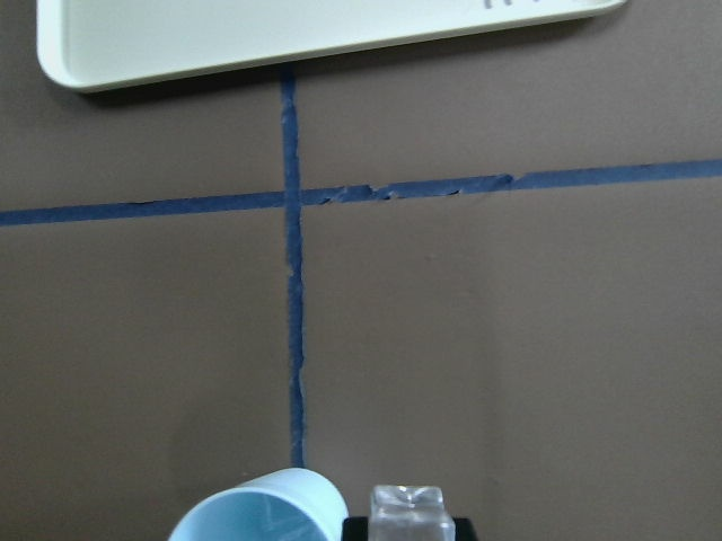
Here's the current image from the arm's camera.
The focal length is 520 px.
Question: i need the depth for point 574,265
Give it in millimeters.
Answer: Somewhere near 292 millimeters.

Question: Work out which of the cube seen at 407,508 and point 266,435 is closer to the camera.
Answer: The cube seen at 407,508 is closest.

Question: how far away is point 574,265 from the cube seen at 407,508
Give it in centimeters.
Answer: I get 19.1 centimeters.

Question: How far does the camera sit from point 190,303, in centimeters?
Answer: Estimated at 31.4 centimeters.

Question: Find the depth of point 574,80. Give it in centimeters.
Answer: About 30.6 centimeters.

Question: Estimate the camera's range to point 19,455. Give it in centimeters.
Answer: About 31.3 centimeters.

